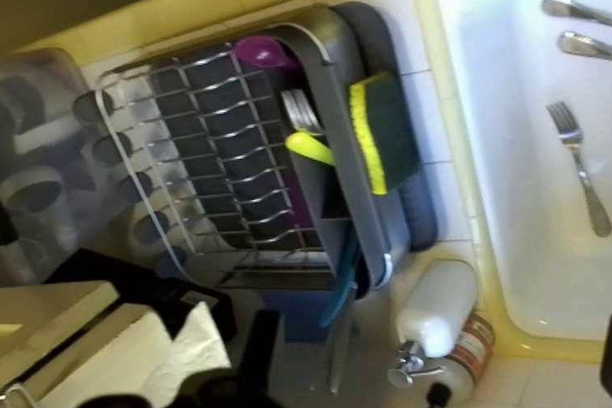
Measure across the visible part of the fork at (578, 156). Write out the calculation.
Physical size ≈ 20.1 cm
Endpoints: (558, 102), (608, 235)
Size in pixels = √((608 - 558)² + (235 - 102)²) = 142 px
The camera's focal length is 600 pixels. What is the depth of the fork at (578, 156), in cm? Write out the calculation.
Depth = focal length · physical size / size in pixels = 600 · 20.1 / 142 = 84.9 cm
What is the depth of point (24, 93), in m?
0.85
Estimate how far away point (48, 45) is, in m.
0.91
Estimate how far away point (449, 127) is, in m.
0.69
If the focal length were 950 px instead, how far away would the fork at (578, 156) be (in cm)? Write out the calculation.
Depth = focal length · physical size / size in pixels = 950 · 20.1 / 142 = 134.5 cm
